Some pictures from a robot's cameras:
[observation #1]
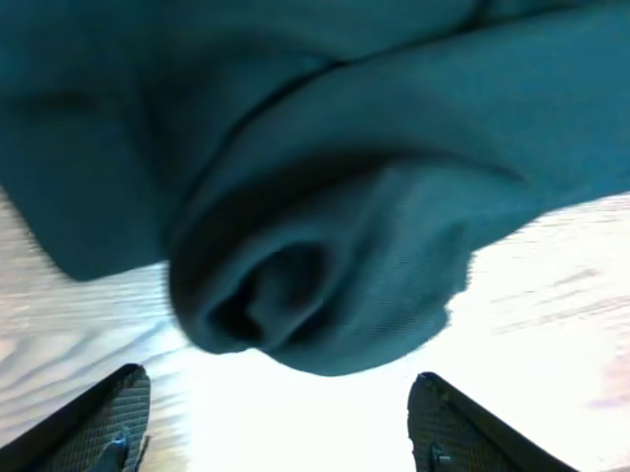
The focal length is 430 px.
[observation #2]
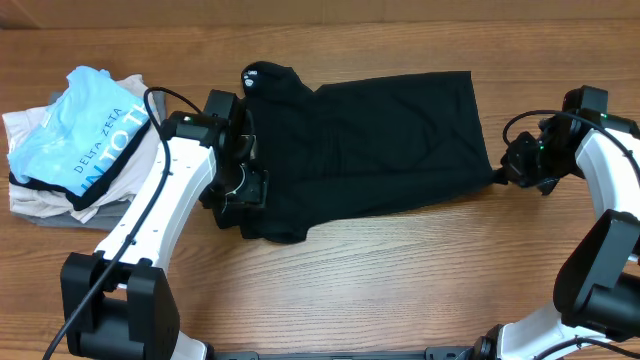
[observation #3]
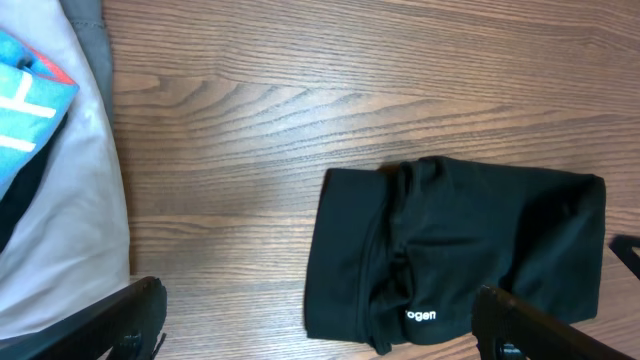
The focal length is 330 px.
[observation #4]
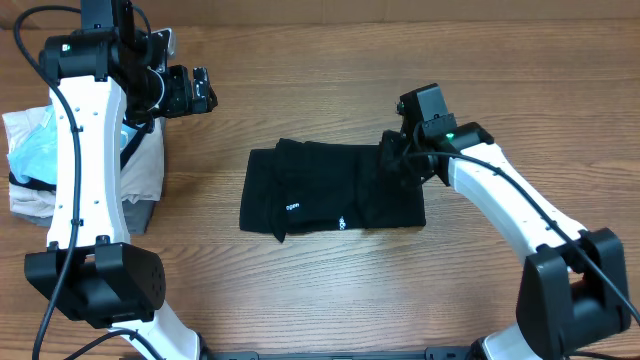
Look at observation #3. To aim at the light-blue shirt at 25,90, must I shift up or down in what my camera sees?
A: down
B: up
B
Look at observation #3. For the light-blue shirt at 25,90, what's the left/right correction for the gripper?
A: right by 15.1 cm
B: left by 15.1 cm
B
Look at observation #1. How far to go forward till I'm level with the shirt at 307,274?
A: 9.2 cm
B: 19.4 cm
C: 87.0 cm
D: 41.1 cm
A
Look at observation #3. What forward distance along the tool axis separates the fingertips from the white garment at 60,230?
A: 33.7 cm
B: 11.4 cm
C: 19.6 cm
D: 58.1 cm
B
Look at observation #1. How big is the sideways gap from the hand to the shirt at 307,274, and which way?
Right by 1.2 cm.
